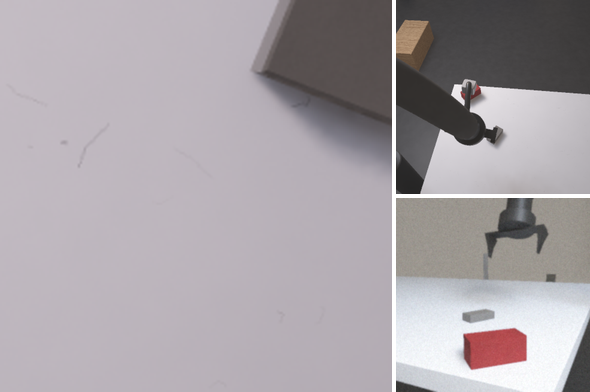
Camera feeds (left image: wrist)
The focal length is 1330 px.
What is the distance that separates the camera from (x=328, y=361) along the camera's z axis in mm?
260

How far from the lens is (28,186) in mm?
252

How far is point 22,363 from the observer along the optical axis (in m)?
0.26

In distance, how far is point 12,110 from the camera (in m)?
0.25

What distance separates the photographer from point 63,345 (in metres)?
0.26
